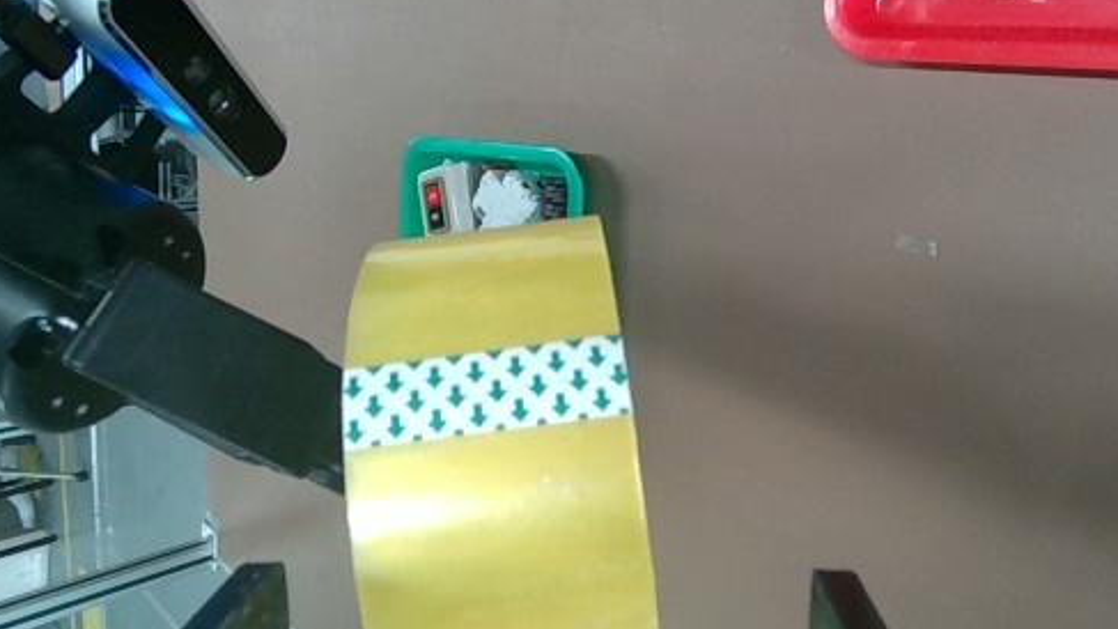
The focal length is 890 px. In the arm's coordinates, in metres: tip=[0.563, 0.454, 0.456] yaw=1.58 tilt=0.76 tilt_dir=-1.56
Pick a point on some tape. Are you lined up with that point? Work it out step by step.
Tape: pixel (501, 492)
Where the gripper would land, going straight down: (558, 588)
Gap right in the image ≈ 0.003 m
Gap up in the image ≈ 0.023 m
Image right, in the arm's axes = (cos(yaw), sin(yaw)) = (cos(1.58), sin(1.58)) = (-0.009, 1.000)
Image up, in the arm's axes = (-sin(yaw), cos(yaw)) = (-1.000, -0.009)
Move = gap right × image right + gap up × image up = 0.003 × (-0.009, 1.000) + 0.023 × (-1.000, -0.009) = (-0.023, 0.003) m
Target = tip + move = (0.563, 0.454) + (-0.023, 0.003) = (0.540, 0.457) m
Distance to move = √((-0.023)² + 0.003²) = 0.023 m
Lined up (within 0.02 m)? 0.023 ≥ 0.02, so no
